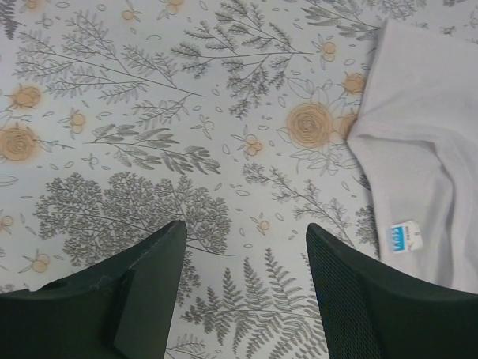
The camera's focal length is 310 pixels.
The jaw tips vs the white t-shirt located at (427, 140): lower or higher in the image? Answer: In the image, the jaw tips appear lower than the white t-shirt located at (427, 140).
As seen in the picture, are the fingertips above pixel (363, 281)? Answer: Yes.
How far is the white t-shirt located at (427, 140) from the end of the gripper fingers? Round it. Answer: My estimate: 21 centimetres.
